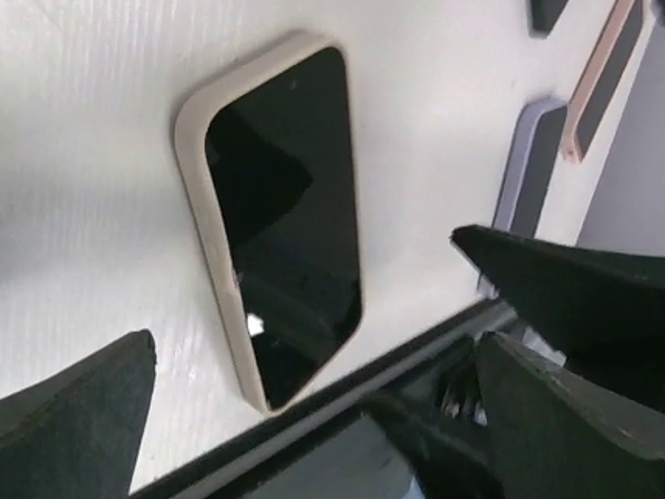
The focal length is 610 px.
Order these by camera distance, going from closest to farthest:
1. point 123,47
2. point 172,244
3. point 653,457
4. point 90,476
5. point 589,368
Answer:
1. point 653,457
2. point 90,476
3. point 123,47
4. point 172,244
5. point 589,368

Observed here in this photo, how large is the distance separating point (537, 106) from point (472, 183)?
84 millimetres

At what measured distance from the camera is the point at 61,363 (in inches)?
6.80

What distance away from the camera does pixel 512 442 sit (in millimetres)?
122

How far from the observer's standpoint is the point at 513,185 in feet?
1.431

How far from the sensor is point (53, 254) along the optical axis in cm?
15.9

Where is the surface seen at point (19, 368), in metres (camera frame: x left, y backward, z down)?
(0.085, -0.161, 0.032)

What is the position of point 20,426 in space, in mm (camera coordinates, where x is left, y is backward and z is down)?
(45, -85, 25)

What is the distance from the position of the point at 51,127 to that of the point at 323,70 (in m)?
0.095

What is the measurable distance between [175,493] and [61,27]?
186 mm

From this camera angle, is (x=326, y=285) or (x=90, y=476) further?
(x=326, y=285)

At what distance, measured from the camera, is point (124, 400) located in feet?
0.409

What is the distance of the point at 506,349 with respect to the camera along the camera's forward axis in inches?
5.06

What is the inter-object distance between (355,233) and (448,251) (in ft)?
0.500

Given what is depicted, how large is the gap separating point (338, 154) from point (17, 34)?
0.124 meters

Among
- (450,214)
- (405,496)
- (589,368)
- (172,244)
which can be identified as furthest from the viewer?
(405,496)

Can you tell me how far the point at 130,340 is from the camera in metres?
0.133

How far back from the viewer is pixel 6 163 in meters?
0.140

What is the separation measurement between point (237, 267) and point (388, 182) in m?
0.115

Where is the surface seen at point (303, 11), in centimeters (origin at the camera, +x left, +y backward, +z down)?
(1.0, -20.5, -7.9)

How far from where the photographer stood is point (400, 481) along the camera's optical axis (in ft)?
1.574

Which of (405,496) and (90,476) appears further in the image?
(405,496)

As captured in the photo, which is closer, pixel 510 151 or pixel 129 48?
pixel 129 48
